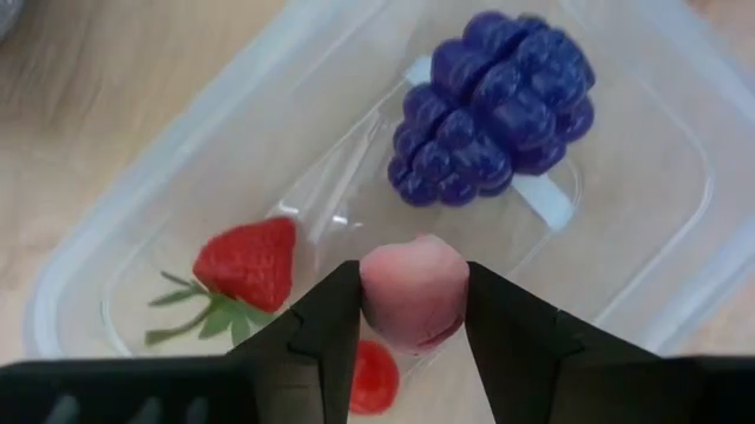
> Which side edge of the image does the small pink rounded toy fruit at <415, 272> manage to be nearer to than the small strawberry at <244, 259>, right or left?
right
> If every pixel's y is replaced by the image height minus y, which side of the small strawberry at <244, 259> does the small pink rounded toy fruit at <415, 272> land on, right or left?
right
